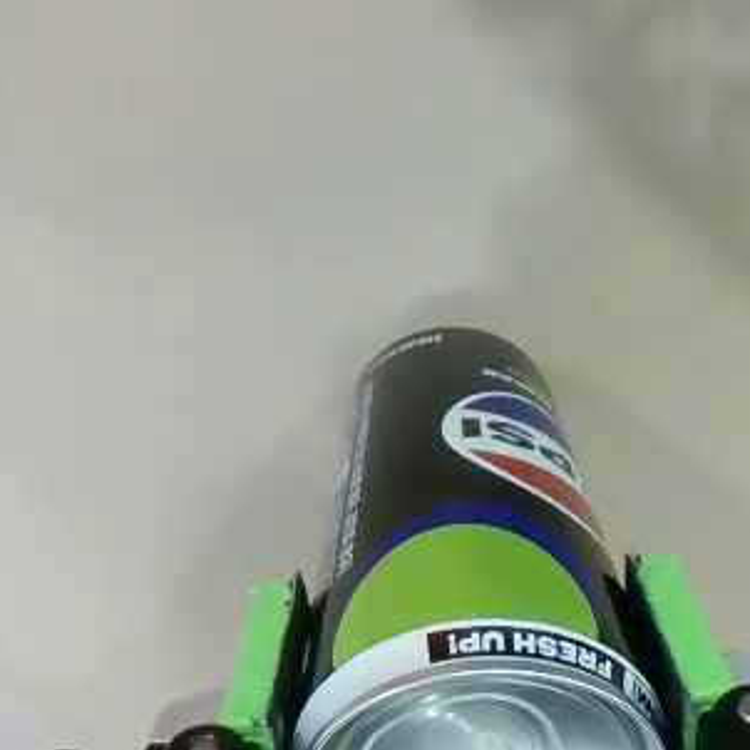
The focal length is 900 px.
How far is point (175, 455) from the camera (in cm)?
28.5
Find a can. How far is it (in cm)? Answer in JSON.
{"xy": [478, 748], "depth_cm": 11.2}
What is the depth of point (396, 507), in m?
0.15
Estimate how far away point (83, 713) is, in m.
0.32
